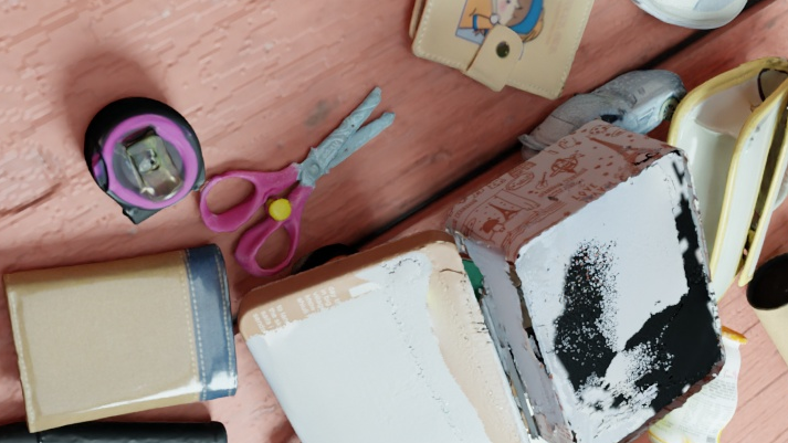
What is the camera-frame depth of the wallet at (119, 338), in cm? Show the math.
Edges: (15, 351), (231, 315)
Actual size across the line of sight ≈ 12.0 cm
Size in pixels = sqrt((231 - 15)^2 + (351 - 315)^2) = 219 px
Focal length ≈ 1010 px
Depth = focal length * actual size / size in pixels = 1010 * 12.0 / 219 = 55.3 cm
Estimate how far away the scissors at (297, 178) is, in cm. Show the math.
Edges: (202, 222), (395, 116)
Actual size across the line of sight ≈ 12.7 cm
Size in pixels = sqrt((395 - 202)^2 + (222 - 116)^2) = 220 px
Depth = focal length * actual size / size in pixels = 1010 * 12.7 / 220 = 58.3 cm
